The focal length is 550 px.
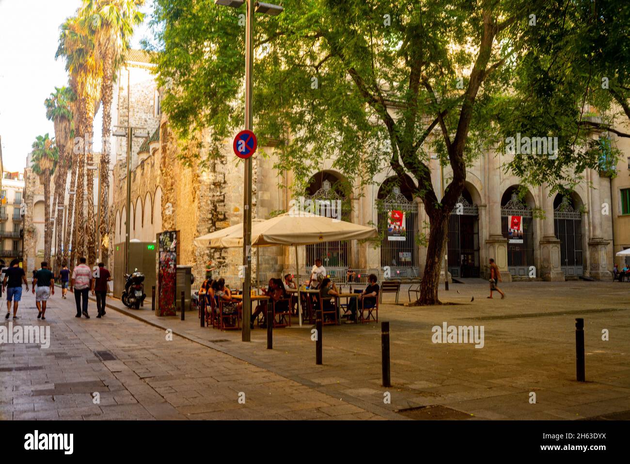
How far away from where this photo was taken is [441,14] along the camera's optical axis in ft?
48.9

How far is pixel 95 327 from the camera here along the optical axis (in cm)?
1345

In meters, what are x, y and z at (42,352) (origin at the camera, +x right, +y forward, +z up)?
(-4.56, 9.24, -2.02)

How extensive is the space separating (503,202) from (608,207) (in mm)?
9124

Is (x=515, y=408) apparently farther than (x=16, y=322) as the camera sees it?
No

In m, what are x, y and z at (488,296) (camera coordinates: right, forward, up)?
(7.17, 22.84, -2.66)

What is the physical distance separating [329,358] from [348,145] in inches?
384

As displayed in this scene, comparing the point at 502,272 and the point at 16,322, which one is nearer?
the point at 16,322

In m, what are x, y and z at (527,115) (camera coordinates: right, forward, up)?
(4.25, 11.08, 2.34)

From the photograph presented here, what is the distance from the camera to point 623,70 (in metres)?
7.37

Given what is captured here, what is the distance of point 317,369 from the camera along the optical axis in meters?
7.76

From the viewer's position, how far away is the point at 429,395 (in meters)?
6.16

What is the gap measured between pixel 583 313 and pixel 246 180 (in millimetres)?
10661

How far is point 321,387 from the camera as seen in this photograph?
21.6ft

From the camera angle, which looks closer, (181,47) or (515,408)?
(515,408)

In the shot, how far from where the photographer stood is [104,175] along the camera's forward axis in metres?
29.2

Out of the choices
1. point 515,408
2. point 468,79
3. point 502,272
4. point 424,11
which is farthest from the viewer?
point 502,272

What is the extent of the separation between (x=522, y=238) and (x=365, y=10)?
95.1ft

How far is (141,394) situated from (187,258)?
2221 cm

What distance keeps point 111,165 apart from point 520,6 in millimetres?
47914

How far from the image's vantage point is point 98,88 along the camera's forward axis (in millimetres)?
32406

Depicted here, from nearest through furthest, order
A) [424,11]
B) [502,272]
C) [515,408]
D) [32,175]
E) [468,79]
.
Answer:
[515,408]
[424,11]
[468,79]
[502,272]
[32,175]

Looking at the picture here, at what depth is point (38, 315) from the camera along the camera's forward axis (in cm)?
1588
